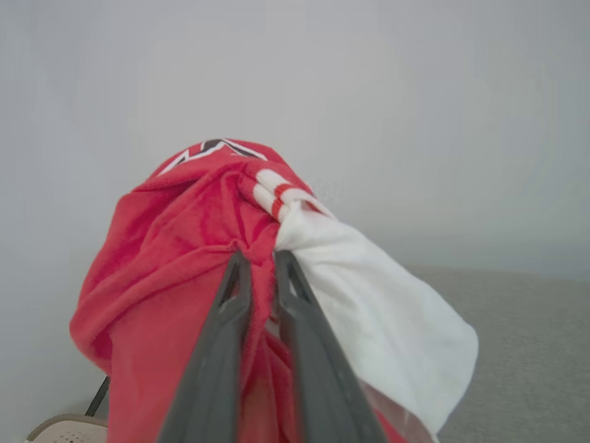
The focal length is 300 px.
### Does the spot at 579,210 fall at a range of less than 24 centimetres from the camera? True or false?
False.

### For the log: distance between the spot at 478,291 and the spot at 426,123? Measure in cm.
22.2 centimetres.

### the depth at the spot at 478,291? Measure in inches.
15.6 inches.

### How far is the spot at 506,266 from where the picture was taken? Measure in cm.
52.7 centimetres.

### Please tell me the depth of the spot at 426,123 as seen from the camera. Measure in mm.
408 millimetres.

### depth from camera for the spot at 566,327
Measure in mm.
354 millimetres.

